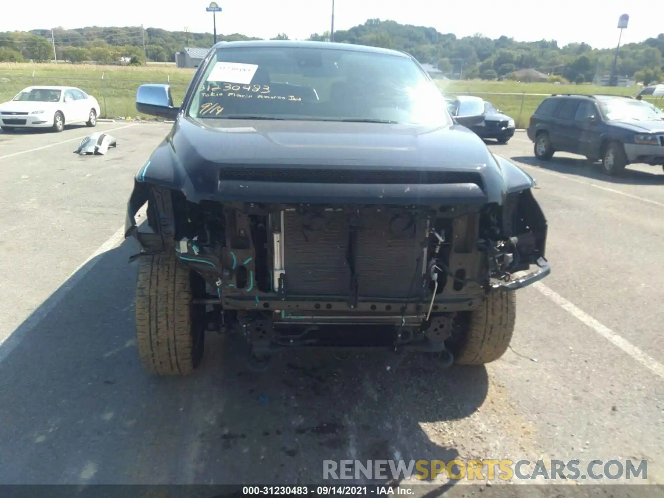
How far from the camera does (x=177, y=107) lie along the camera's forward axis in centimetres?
438

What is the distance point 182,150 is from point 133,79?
38.4 metres

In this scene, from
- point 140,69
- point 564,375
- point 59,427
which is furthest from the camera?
point 140,69

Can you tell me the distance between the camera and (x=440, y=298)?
2.85 metres

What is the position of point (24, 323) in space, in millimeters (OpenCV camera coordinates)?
(-2324, 566, 4191)

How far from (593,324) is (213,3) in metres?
30.6

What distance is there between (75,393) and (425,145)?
249cm

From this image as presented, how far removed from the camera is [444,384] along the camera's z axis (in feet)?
11.7

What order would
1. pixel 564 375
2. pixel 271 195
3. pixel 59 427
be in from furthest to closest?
1. pixel 564 375
2. pixel 59 427
3. pixel 271 195

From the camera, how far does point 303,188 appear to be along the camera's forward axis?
8.07ft

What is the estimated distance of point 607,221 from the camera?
7941mm

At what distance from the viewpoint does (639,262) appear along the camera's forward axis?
6.16 m

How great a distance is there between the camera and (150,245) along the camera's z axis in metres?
2.83

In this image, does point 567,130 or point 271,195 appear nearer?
point 271,195

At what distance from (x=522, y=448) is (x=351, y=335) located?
1.09m

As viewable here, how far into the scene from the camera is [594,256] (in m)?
6.33

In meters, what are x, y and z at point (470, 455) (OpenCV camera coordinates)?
(0.72, 1.08, 2.89)

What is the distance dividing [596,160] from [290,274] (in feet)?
40.8

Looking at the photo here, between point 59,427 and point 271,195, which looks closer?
point 271,195

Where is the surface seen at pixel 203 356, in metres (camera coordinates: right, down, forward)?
(-0.88, 0.73, 3.78)

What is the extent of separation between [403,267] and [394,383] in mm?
1078

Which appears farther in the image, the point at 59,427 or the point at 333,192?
the point at 59,427

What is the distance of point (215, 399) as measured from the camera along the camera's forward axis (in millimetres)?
3297
